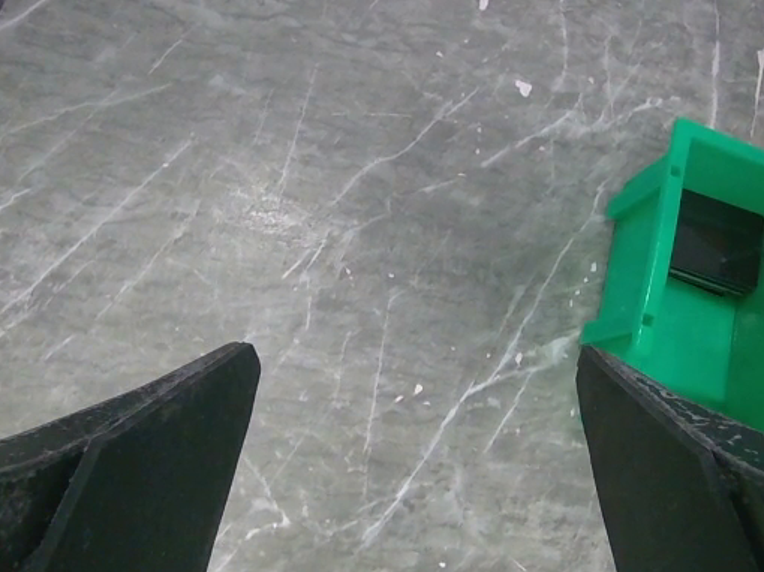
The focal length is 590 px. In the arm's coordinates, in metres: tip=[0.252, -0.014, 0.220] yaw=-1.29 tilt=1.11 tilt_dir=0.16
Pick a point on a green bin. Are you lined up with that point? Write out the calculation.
Green bin: at (728, 352)
Going straight down, the gripper lands at: (366, 398)
Error right in the picture ~ 0.247 m
Error up in the picture ~ 0.034 m
Picture right, in the arm's axes = (cos(yaw), sin(yaw)) = (cos(-1.29), sin(-1.29)) = (0.277, -0.961)
Picture up, in the arm's axes = (-sin(yaw), cos(yaw)) = (0.961, 0.277)
Move = error right * picture right + error up * picture up = 0.247 * (0.277, -0.961) + 0.034 * (0.961, 0.277) = (0.101, -0.228) m
New position = tip + move = (0.252, -0.014) + (0.101, -0.228) = (0.353, -0.242) m
Distance to move = sqrt(0.101**2 + (-0.228)**2) = 0.249 m
Lined up (within 0.02 m)? 0.249 >= 0.02, so no
